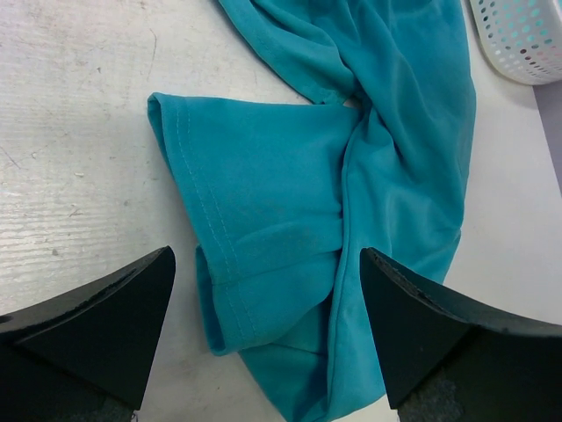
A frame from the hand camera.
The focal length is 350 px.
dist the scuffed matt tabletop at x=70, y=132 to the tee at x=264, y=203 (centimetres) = 10.4
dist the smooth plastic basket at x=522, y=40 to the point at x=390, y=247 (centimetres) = 34.9
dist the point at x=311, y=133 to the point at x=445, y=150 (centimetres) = 10.5
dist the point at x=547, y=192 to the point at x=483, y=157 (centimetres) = 16.5
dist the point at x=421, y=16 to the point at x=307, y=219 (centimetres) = 26.7
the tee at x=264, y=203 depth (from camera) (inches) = 7.3
